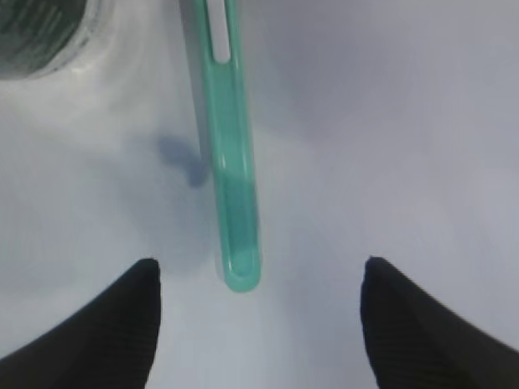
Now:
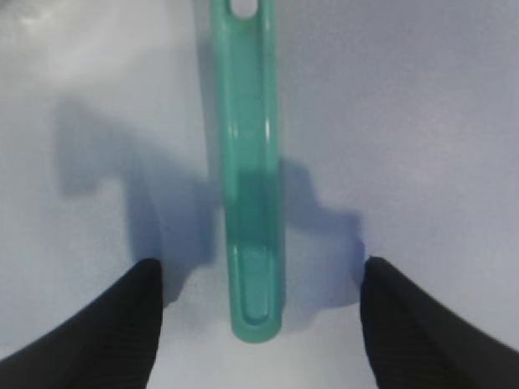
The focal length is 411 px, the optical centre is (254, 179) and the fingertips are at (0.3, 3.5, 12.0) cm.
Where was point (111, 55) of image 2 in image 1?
[133, 91]
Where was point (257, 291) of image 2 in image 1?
[242, 249]
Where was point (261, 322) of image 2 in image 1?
[245, 273]
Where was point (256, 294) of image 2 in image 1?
[241, 252]
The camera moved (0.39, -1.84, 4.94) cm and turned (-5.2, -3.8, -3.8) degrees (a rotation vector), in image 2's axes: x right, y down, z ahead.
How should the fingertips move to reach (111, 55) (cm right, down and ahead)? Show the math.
Same point in image 1: (133, 91)
Lens distortion: small
Corrected for the turn = (133, 91) rotated by (5.2, 3.8, 3.8) degrees = (167, 46)
Disparity in x = 167 - 111 = 56 px
Pixels from centre = 167 - 254 = -87 px
Depth = (focal length × move right - pixels from centre × move ahead) / disparity = (411 × 0.39 - (-87) × 4.94) / 56 = (160.29 - (-429.78)) / 56 = 590.07 / 56 = 10.5 cm
Right of the camera = (x - centre x) × depth / focal length = (111 - 254) × 10.5 / 411 = -3.7 cm
Down from the camera = (y - centre y) × depth / focal length = (55 - 179) × 10.5 / 411 = -3.2 cm
Offset = (right, down, depth) - fingertips = (-3.7, -3.2, 10.5) - (0.3, 3.5, 12.0) = (-4.0, -6.7, -1.5) cm
Between the fingers? no
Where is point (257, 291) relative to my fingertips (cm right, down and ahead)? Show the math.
Same point in image 1: (242, 249)
Lens distortion: small
Corrected for the turn = (242, 249) rotated by (5.2, 3.8, 3.8) degrees = (266, 211)
Disparity in y = 211 - 291 = -80 px
Pixels from centre = 211 - 179 = 32 px
Depth = (focal length × move down - pixels from centre × move ahead) / disparity = (411 × (-1.84) - 32 × 4.94) / (-80) = (-756.24 - 158.08) / (-80) = -914.32 / (-80) = 11.4 cm
Right of the camera = (x - centre x) × depth / focal length = (257 - 254) × 11.4 / 411 = 0.1 cm
Down from the camera = (y - centre y) × depth / focal length = (291 - 179) × 11.4 / 411 = 3.1 cm
Offset = (right, down, depth) - fingertips = (0.1, 3.1, 11.4) - (0.3, 3.5, 12.0) = (-0.2, -0.4, -0.6) cm
Between the fingers? yes
